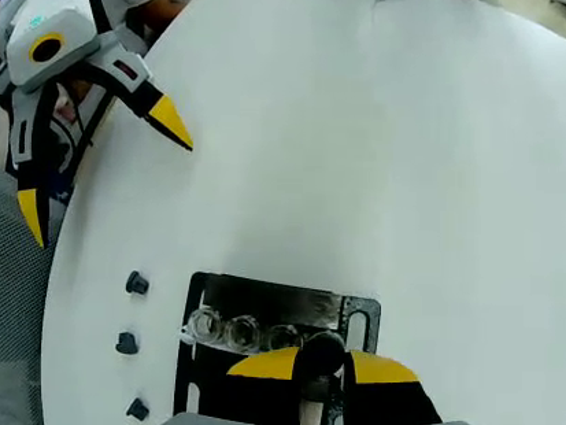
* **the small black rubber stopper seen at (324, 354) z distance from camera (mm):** 109
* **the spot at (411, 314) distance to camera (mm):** 187
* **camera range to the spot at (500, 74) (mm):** 261
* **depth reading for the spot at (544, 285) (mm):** 171
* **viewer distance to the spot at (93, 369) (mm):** 198
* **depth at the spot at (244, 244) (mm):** 223
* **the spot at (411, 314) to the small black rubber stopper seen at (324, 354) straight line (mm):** 110
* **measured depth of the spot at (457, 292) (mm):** 187
